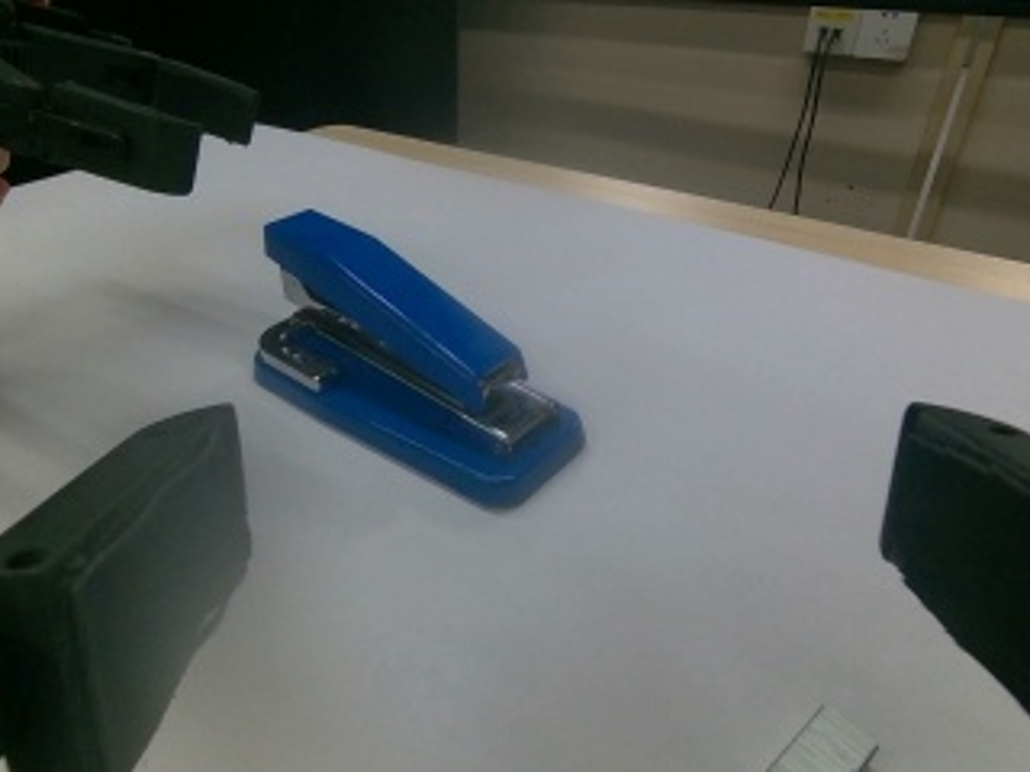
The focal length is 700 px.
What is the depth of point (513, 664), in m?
0.173
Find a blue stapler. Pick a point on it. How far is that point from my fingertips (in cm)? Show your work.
Where the fingertips would meet: pixel (556, 426), depth ≈ 11.2 cm
Blue stapler: pixel (381, 358), depth ≈ 24.7 cm
Ahead = object depth - fingertip depth = 24.7 - 11.2 = 13.5 cm
Right of the fingertips ≈ -5.1 cm
Down from the fingertips ≈ -1.6 cm
Straight-line distance = √(ahead² + right² + down²) = √(13.5² + (-5.1)² + (-1.6)²) = 14.5 cm
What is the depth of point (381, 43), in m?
1.185
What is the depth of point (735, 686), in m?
0.166
